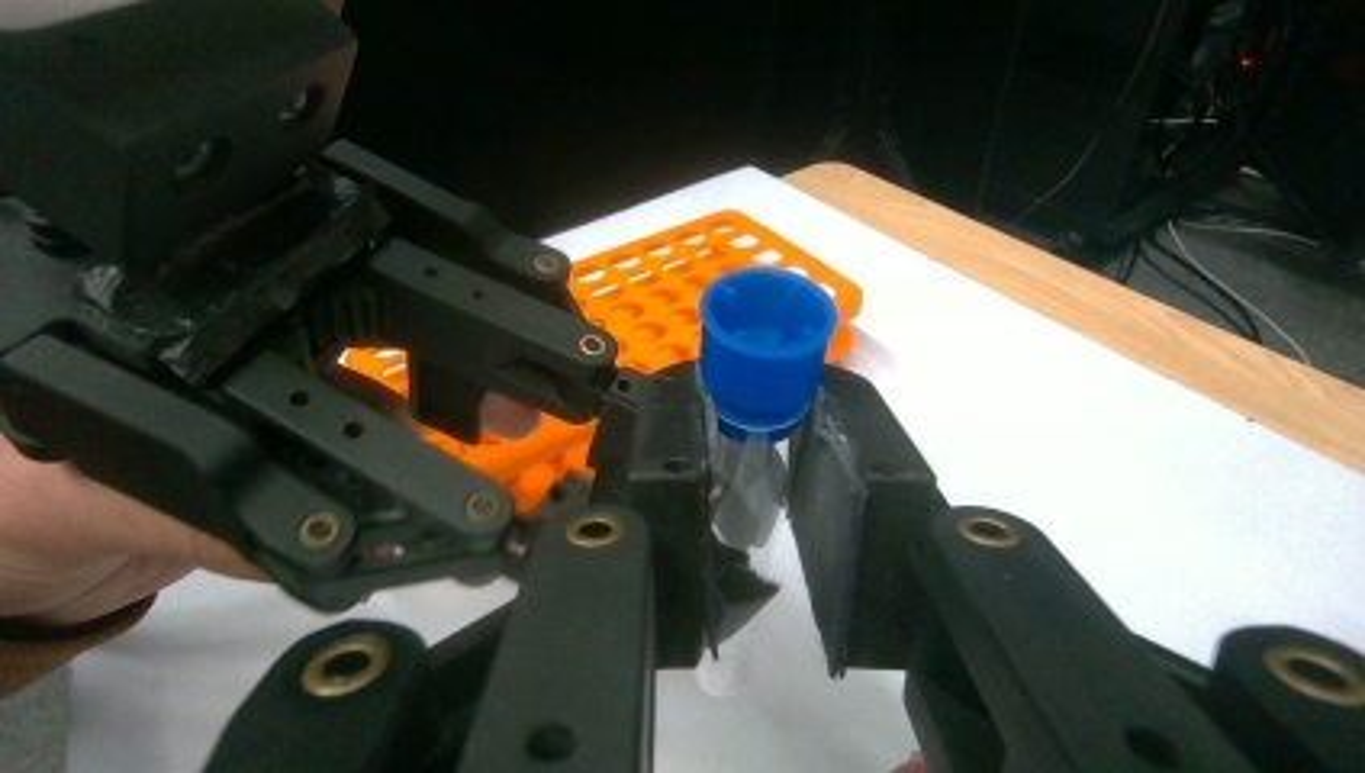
Compared to 2.6cm, is the blue cap wider? Write 1 for yes and 0 for no.
0
Give me the longest visible dimension of the blue cap.
Approx. 1.8cm
